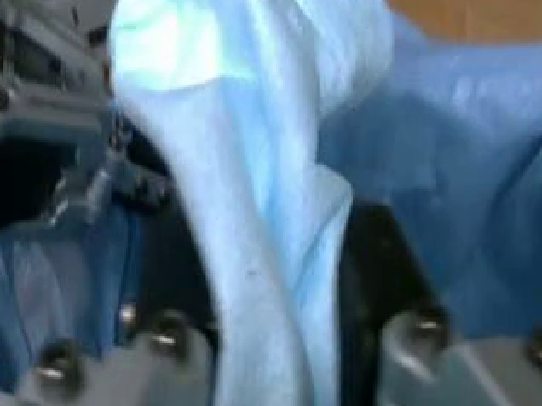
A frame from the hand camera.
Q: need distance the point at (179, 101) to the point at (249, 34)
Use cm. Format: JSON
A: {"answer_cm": 1.8}
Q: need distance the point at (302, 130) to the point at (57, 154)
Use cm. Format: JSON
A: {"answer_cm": 8.4}
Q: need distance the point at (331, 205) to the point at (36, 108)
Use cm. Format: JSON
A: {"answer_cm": 8.9}
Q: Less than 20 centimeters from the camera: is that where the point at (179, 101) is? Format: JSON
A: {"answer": true}
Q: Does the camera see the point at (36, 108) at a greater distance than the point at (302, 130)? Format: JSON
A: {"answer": true}
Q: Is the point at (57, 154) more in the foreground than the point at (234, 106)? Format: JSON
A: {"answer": false}
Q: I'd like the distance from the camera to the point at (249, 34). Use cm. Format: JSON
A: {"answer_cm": 11.2}
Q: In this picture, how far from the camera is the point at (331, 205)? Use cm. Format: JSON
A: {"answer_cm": 10.7}
